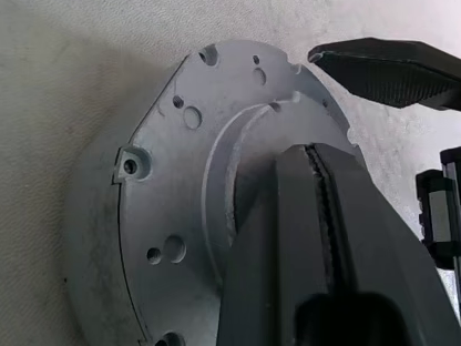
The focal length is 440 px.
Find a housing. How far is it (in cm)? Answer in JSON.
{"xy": [170, 161], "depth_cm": 9.1}
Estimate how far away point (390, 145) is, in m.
0.260
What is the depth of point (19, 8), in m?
0.109
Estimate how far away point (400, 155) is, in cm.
26.6
